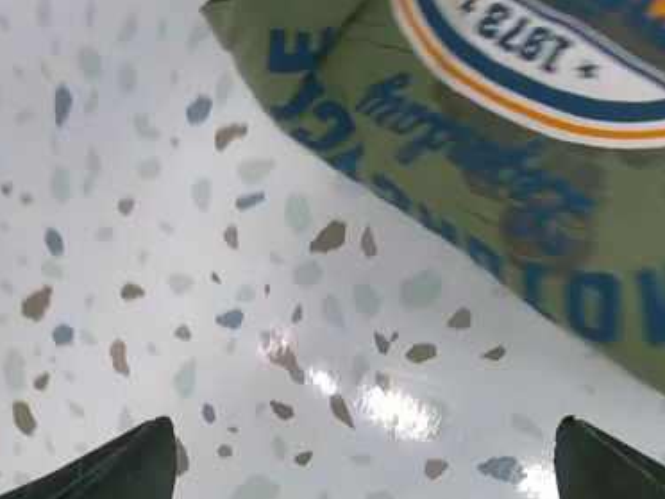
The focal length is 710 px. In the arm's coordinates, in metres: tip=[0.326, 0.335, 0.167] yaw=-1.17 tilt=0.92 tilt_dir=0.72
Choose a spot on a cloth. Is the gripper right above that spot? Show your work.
Cloth: pixel (615, 101)
Going straight down, the gripper lands at: (509, 387)
Offset right in the image ≈ 0.043 m
Offset up in the image ≈ 0.107 m
Image right, in the arm's axes = (cos(yaw), sin(yaw)) = (cos(-1.17), sin(-1.17)) = (0.390, -0.921)
Image up, in the arm's axes = (-sin(yaw), cos(yaw)) = (0.921, 0.390)
Move = offset right × image right + offset up × image up = 0.043 × (0.390, -0.921) + 0.107 × (0.921, 0.390) = (0.115, 0.002) m
Target = tip + move = (0.326, 0.335) + (0.115, 0.002) = (0.441, 0.337) m
Distance to move = √(0.115² + 0.002²) = 0.115 m
Lined up (within 0.02 m)? 0.115 ≥ 0.02, so no
